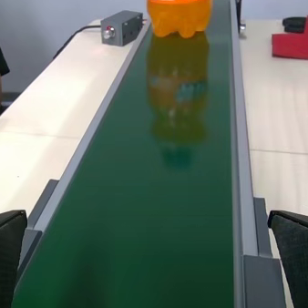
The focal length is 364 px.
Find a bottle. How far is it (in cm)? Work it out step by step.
Pixel: (179, 4)
Endpoints: (147, 5), (211, 5)
Apparent size = 211 - 147 = 64 px
Physical size ≈ 6.0 cm
Depth = focal length · physical size / apparent size = 364 · 6.0 / 64 = 34.1 cm
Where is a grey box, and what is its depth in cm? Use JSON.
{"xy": [123, 25], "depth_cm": 53.1}
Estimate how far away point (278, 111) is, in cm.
35.8
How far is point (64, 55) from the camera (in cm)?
56.4
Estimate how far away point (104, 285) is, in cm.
13.2
